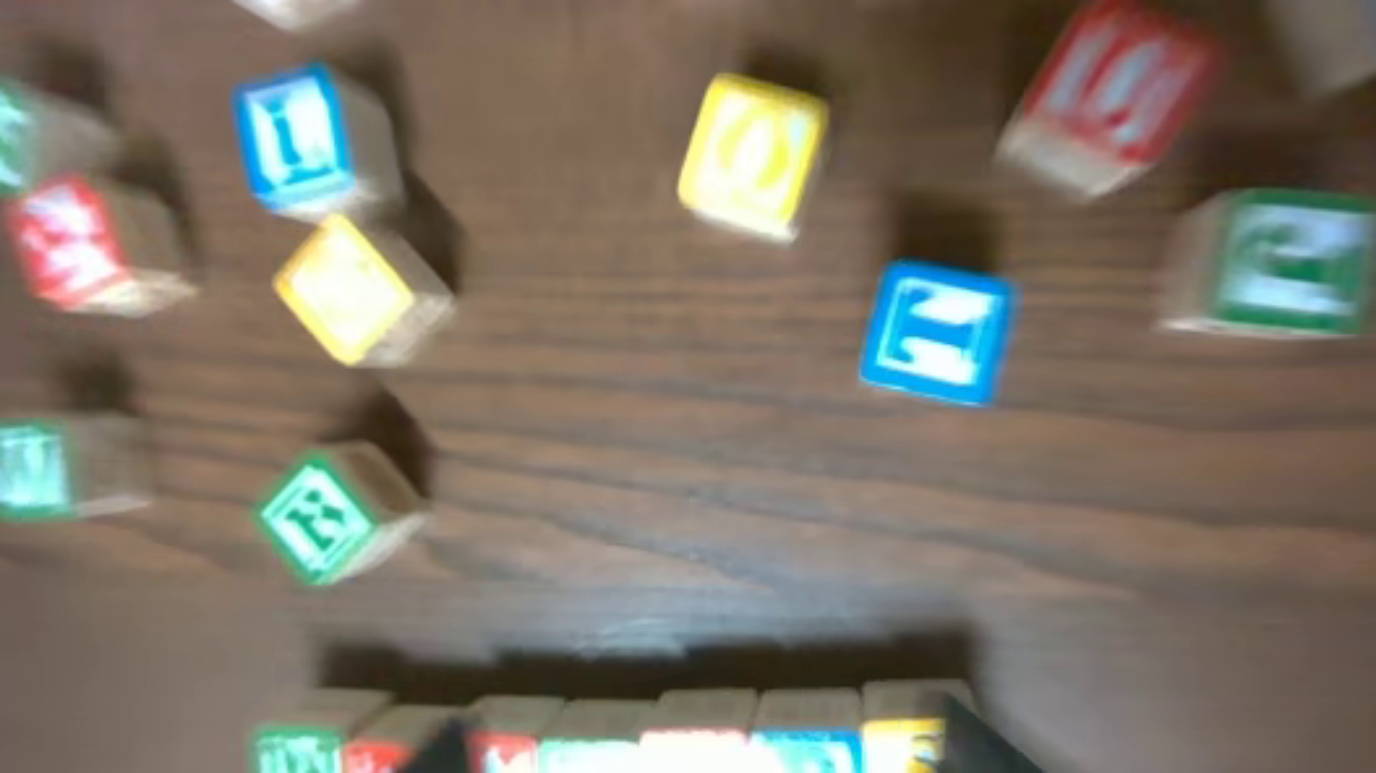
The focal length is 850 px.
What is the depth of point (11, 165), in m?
0.252
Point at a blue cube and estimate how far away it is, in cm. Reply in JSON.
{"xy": [936, 343], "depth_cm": 20.5}
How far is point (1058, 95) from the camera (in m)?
0.194
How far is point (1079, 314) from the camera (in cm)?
22.6
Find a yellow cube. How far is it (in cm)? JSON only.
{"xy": [366, 296], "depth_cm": 23.3}
